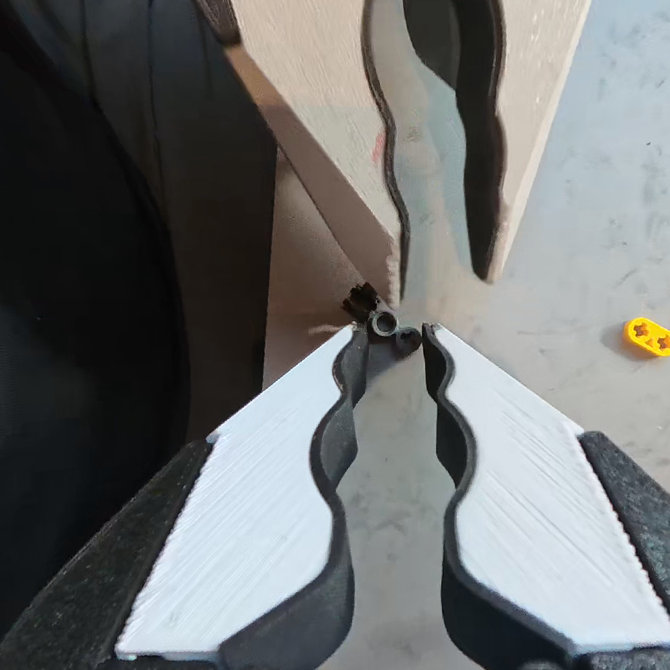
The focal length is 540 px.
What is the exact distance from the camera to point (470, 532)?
73 millimetres

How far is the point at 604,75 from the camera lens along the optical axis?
0.157 metres

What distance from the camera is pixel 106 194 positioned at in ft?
0.729

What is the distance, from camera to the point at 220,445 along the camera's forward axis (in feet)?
0.312

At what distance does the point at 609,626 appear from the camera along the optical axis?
2.30 inches

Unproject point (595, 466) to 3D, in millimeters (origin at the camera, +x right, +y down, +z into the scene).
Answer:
(44, 22, 83)

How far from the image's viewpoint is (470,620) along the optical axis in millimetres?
67

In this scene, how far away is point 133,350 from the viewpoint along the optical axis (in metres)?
0.213

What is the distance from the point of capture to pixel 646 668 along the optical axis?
0.054 metres

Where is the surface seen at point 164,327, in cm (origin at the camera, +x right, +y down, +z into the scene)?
(-6.7, -0.1, 23.4)

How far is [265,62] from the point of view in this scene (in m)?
0.097
